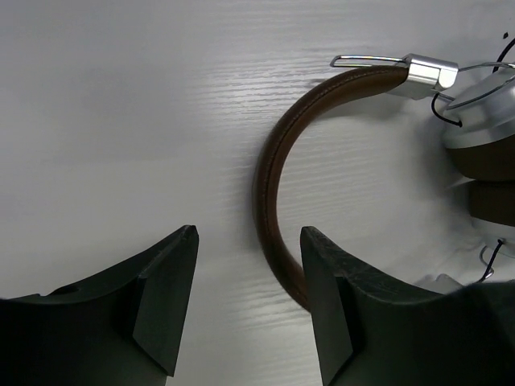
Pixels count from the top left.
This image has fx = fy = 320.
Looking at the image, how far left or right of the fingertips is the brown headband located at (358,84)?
2.2in right
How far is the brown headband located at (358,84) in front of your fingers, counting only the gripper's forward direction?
2.5in
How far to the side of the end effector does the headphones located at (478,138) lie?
4.8in right
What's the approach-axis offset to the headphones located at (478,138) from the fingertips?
1.8in
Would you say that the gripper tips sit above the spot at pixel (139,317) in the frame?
yes
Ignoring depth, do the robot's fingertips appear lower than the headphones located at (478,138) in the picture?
yes
